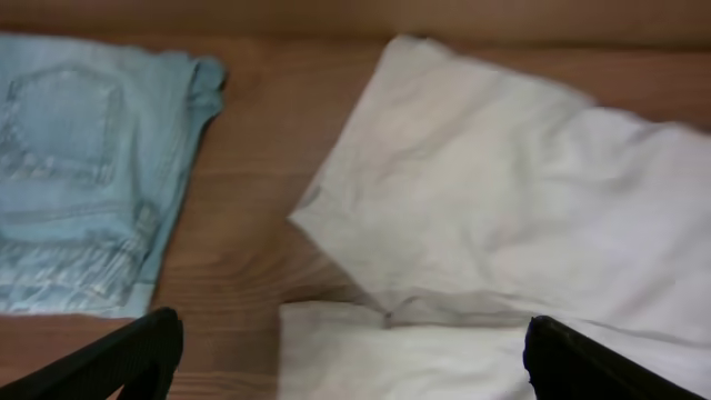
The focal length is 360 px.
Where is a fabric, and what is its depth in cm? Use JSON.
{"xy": [109, 106], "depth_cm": 35.7}
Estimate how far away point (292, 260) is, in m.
0.391
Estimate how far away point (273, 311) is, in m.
0.383
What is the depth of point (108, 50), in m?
0.374
